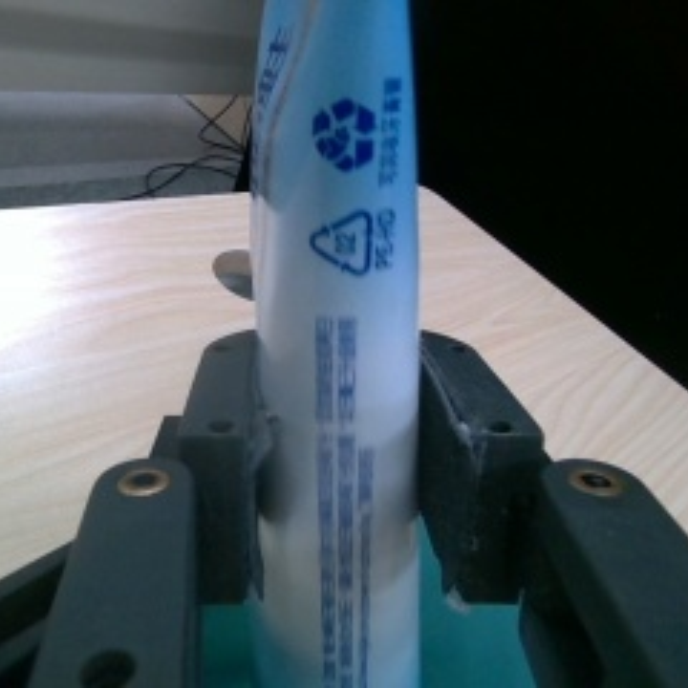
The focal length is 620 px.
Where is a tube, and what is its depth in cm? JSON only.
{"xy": [331, 153], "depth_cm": 7.2}
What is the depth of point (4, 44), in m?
1.302
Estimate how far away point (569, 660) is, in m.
0.067
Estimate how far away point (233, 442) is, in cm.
7.7
